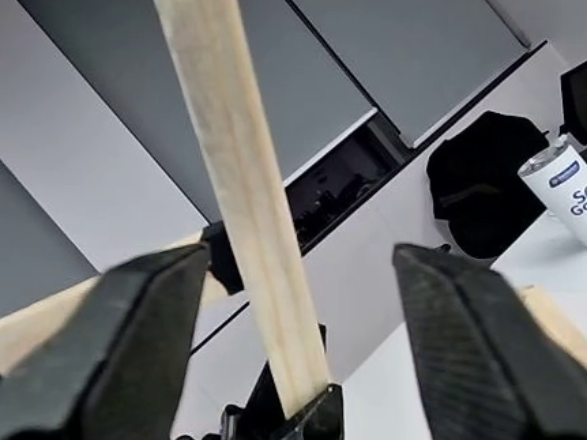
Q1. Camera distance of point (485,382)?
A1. Approximately 6.1 cm

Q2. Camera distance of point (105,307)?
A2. Approximately 6.6 cm

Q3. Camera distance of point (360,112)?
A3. Approximately 222.6 cm

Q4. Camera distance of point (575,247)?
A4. Approximately 73.0 cm

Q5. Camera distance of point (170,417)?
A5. Approximately 7.9 cm

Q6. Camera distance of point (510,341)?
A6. Approximately 6.1 cm

